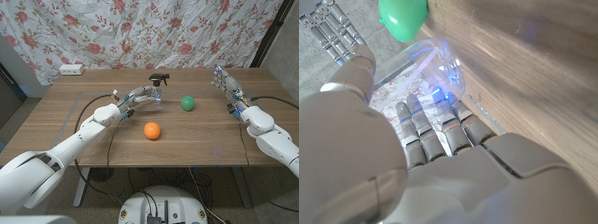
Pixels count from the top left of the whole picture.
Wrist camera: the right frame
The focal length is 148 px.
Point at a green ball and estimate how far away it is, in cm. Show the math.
Position in the image: (403, 16)
Edges: (380, 21), (423, 21)
Apparent size = 423 - 380 = 43 px
Physical size ≈ 7.0 cm
Depth = focal length × physical size / apparent size = 148 × 7.0 / 43 = 24.1 cm
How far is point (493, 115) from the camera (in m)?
0.250
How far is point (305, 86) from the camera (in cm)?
79.7
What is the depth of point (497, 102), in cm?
21.4
